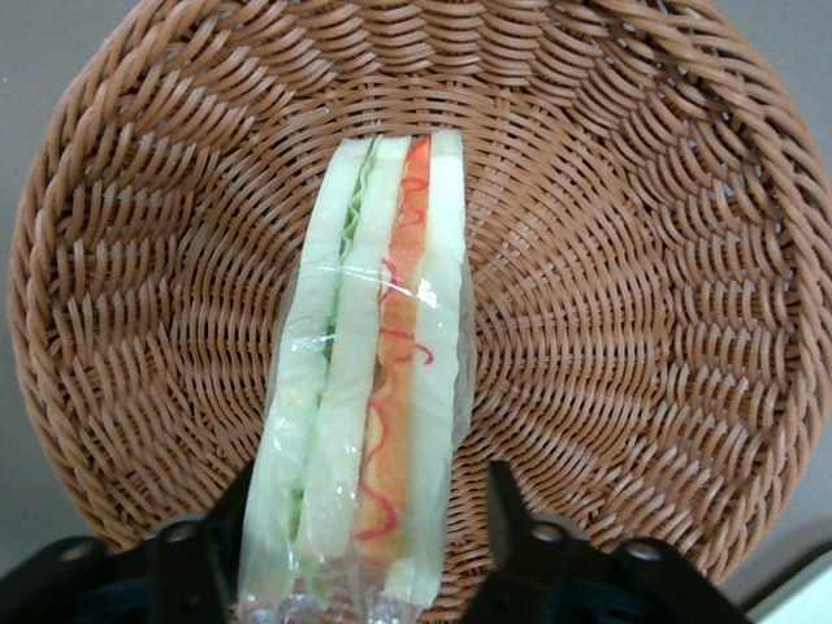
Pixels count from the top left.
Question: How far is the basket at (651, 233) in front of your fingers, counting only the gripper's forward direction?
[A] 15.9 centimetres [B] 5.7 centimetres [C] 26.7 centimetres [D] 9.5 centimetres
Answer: [B]

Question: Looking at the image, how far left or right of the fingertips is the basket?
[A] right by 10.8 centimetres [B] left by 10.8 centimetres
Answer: [A]

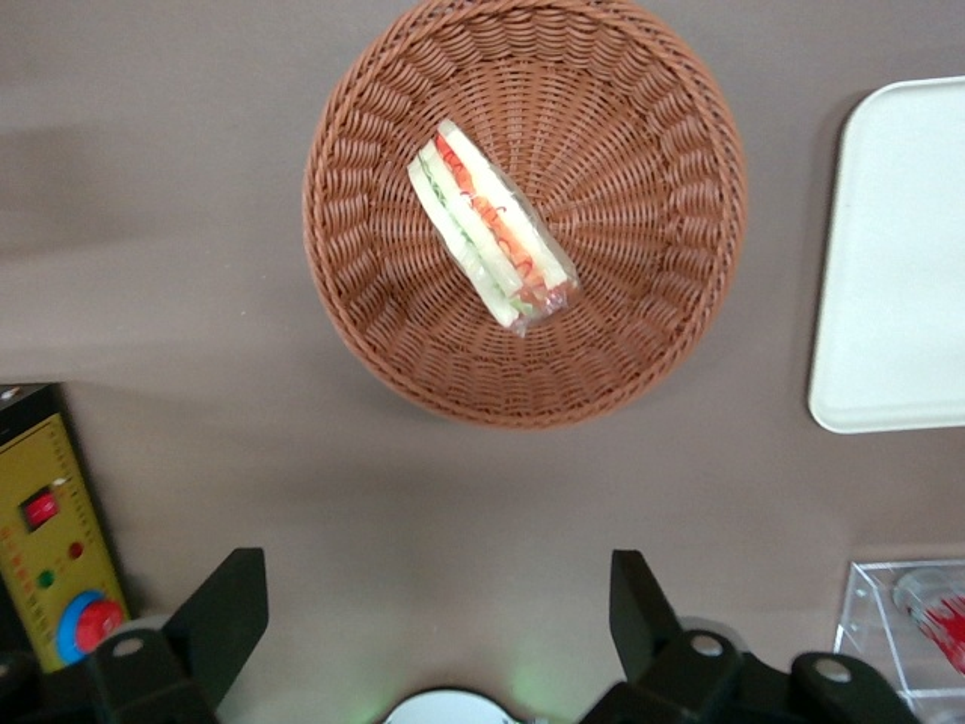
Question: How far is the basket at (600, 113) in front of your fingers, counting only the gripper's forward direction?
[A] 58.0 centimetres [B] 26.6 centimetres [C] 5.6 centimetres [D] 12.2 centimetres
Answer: [B]

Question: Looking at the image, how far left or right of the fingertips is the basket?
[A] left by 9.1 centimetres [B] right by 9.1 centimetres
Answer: [B]

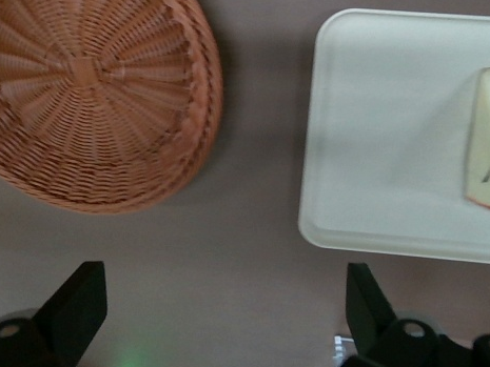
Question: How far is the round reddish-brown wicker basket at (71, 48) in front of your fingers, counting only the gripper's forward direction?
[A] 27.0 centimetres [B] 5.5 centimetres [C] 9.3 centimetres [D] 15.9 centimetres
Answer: [A]

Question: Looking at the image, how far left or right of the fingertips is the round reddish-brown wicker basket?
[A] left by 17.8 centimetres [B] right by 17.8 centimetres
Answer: [A]

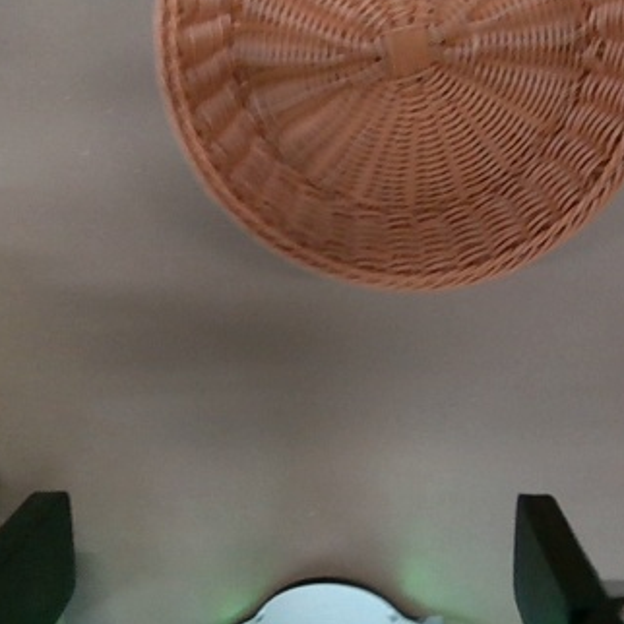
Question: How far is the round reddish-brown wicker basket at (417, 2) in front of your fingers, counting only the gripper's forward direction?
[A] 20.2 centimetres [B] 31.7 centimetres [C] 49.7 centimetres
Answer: [B]

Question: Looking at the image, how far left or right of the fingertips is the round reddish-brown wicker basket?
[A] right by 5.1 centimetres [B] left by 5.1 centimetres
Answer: [A]

